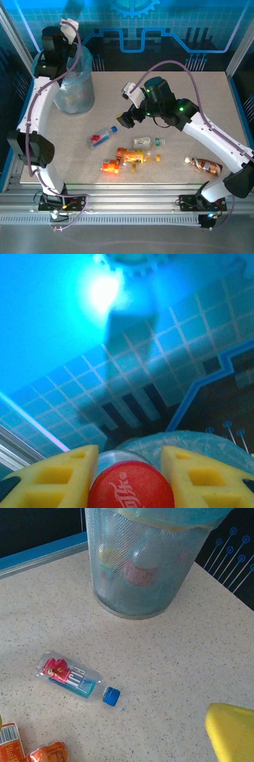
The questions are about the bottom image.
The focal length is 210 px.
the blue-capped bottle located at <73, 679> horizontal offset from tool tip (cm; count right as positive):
-4.8
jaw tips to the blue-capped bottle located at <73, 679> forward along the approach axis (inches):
8.8
